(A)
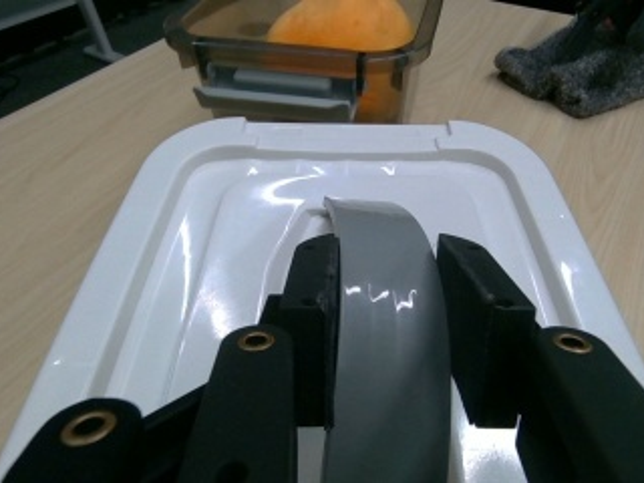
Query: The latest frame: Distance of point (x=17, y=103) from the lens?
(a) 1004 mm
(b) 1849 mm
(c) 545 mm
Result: (b) 1849 mm
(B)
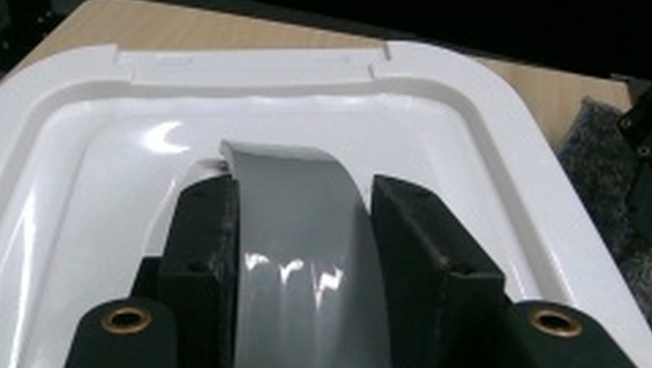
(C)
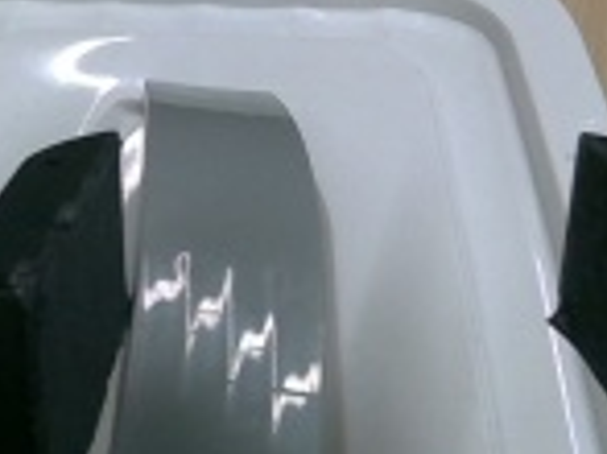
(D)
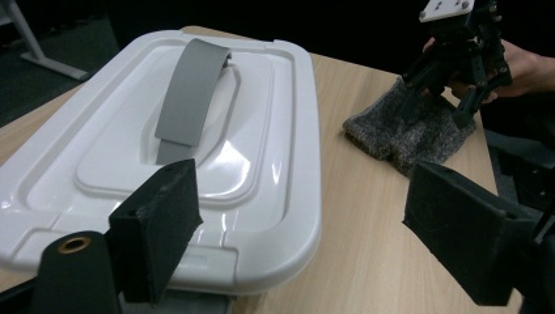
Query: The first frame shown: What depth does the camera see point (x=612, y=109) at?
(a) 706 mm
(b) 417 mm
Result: (b) 417 mm
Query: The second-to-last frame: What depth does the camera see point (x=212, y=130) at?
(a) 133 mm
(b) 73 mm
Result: (a) 133 mm
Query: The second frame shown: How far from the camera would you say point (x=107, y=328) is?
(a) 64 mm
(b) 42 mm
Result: (a) 64 mm
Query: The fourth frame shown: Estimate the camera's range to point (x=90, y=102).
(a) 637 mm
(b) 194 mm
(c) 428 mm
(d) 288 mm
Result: (b) 194 mm
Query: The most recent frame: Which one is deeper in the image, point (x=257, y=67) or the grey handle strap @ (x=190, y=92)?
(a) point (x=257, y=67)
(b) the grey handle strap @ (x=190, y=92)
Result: (a) point (x=257, y=67)
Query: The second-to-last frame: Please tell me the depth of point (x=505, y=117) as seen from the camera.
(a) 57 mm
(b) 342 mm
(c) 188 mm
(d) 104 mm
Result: (c) 188 mm
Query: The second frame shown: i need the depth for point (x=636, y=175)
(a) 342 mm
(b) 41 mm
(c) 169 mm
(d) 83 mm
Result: (a) 342 mm
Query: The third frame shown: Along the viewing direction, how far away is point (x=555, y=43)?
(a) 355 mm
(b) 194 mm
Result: (b) 194 mm
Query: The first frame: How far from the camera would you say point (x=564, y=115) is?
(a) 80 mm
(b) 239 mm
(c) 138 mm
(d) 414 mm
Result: (d) 414 mm
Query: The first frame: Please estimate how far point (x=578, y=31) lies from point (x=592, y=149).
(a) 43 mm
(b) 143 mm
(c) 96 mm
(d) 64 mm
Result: (b) 143 mm
